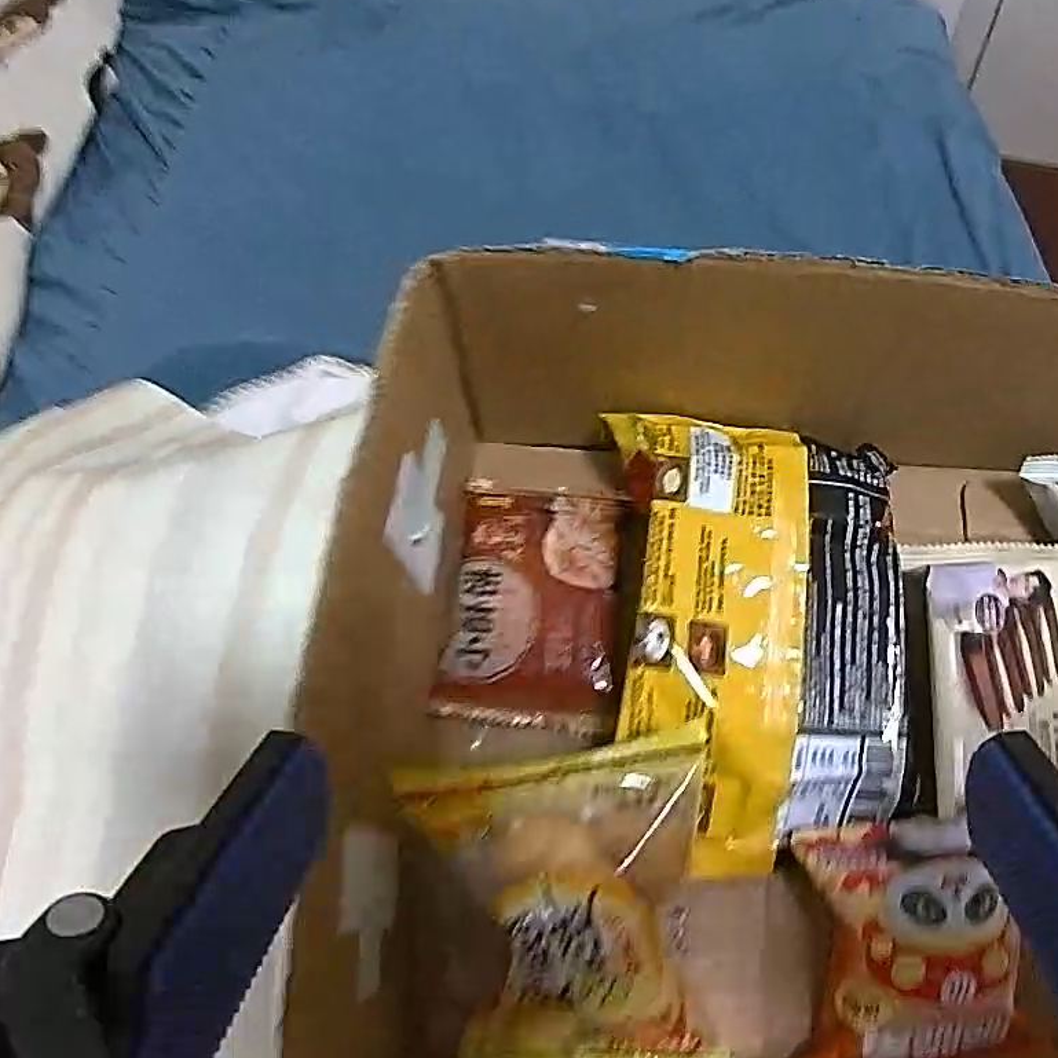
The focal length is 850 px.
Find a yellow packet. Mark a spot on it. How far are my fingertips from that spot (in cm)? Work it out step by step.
Where the fingertips would meet: at (641, 718), depth ≈ 13.1 cm
Yellow packet: at (722, 497), depth ≈ 27.9 cm
Forward = object depth - fingertip depth = 27.9 - 13.1 = 14.8 cm
Right of the fingertips ≈ 2.7 cm
Down from the fingertips ≈ -3.5 cm
Total distance = sqrt(forward^2 + right^2 + down^2) = sqrt(14.8^2 + 2.7^2 + (-3.5)^2) = 15.4 cm
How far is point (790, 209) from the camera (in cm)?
90.0
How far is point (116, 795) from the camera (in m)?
0.251
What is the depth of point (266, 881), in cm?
8.6
